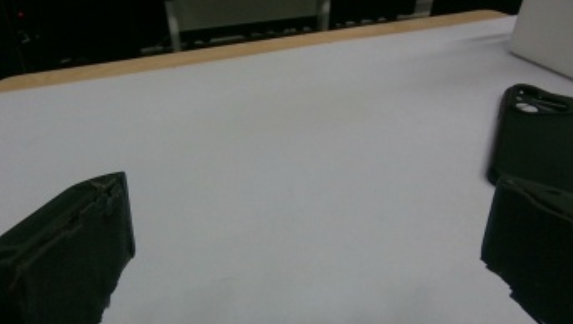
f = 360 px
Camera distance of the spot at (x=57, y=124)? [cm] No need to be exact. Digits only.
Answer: 31
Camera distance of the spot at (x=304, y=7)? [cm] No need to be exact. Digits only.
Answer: 187
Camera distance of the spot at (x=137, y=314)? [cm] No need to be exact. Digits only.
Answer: 17
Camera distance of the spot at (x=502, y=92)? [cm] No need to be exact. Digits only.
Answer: 37
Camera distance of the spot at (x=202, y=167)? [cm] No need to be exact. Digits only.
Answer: 27
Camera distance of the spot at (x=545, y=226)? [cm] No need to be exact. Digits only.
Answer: 8
